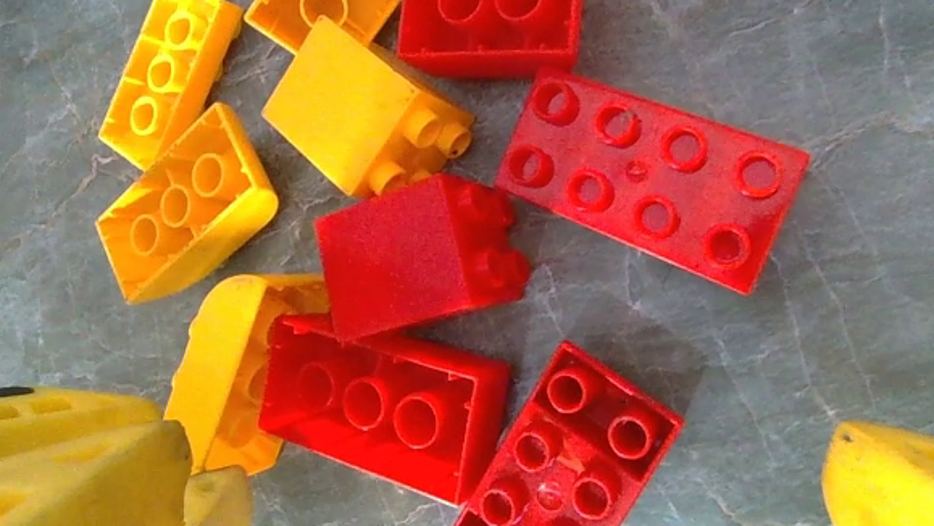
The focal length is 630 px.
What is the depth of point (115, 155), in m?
0.239
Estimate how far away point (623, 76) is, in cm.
16.2
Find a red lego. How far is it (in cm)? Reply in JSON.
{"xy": [576, 459], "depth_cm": 14.0}
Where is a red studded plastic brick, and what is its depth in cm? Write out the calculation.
Location: (670, 181)
Edges: (521, 114), (779, 225)
Span in pixels = sqrt((779 - 521)^2 + (225 - 114)^2) = 281 px
Physical span ≈ 6.3 cm
Distance from the camera = focal length * physical span / span in pixels = 630 * 6.3 / 281 = 14.1 cm
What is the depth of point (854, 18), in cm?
14.1
